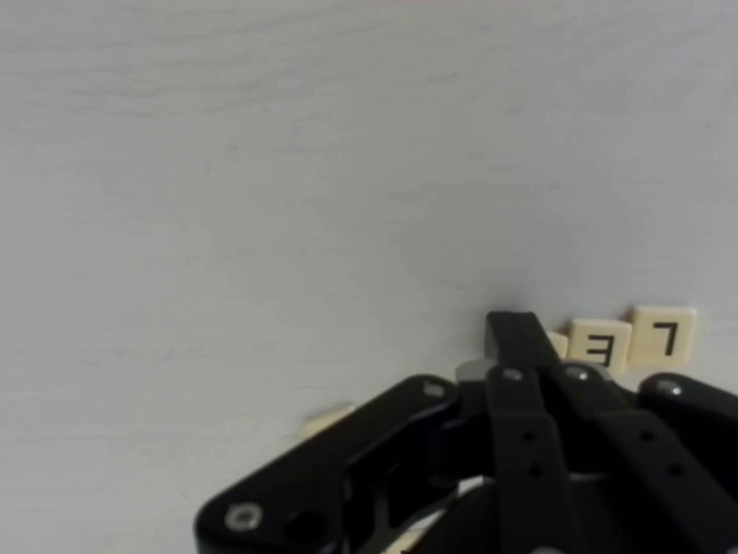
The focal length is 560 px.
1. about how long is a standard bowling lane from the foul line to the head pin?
it's about 60 feet, or roughly 18 metres.
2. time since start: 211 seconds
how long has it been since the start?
it's been 211 seconds.
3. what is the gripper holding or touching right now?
maybe a letter tile, hard to tell
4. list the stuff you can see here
a black gripper, some cream letter tiles and a light grey surface.
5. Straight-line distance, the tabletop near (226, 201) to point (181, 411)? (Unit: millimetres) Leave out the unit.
75
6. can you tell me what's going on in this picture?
a black robot gripper is reaching down over a pale surface with a few cream letter tiles on it.
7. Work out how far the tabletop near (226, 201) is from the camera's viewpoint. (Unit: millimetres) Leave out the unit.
164
